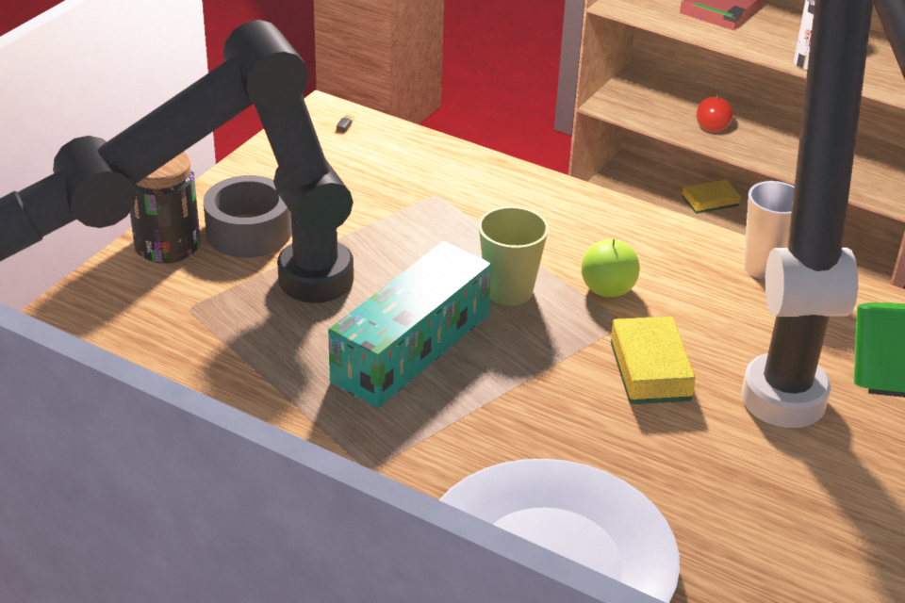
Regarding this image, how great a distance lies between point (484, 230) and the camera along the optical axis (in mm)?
1633

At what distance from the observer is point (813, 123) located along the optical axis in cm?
135.9

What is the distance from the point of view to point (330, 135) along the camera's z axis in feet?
6.31

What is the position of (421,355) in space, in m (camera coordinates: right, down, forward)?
(-0.032, 0.057, 1.540)

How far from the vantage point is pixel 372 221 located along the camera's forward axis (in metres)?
1.77

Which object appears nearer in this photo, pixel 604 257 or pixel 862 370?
pixel 862 370

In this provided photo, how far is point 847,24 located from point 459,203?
0.62 metres

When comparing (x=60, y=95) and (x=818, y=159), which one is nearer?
(x=818, y=159)

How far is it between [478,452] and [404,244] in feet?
1.18

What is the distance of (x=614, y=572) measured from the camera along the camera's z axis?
134.0cm

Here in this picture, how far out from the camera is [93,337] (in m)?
1.58

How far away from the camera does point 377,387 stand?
149.0 cm

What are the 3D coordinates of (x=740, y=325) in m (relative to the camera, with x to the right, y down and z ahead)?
(0.324, 0.027, 1.635)

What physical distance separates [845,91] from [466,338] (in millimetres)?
494

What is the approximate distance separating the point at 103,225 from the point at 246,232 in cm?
25.2

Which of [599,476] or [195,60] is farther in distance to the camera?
[195,60]

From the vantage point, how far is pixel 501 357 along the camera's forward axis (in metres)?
1.58
